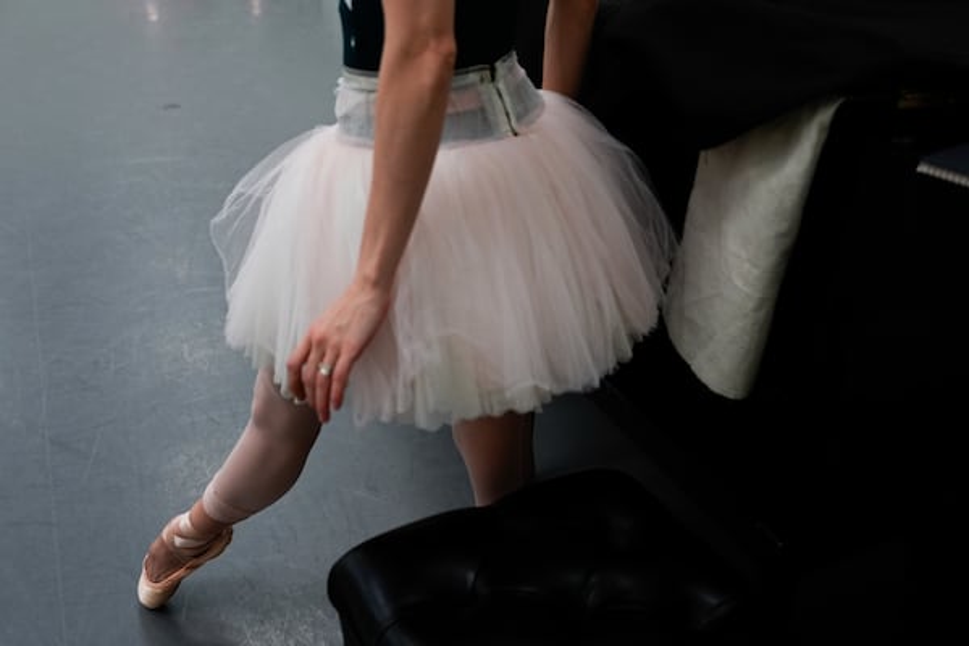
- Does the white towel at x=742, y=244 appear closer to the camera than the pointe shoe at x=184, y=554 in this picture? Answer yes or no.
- Yes.
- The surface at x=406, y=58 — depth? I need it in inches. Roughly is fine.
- 68 in.
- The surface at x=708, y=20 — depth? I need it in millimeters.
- 1883 mm.
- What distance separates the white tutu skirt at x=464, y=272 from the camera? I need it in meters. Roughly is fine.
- 1.93 m.
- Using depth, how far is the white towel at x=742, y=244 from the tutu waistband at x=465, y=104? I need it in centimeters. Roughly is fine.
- 43 cm.
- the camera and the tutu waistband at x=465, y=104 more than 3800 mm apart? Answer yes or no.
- No.
